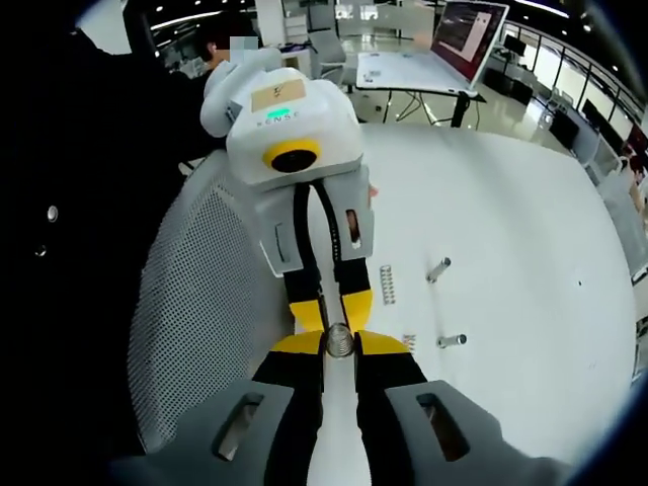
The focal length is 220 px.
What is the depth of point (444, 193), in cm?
35.4
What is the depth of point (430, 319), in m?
0.25
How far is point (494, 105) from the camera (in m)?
2.24
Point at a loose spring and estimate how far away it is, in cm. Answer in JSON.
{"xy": [387, 285], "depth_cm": 27.9}
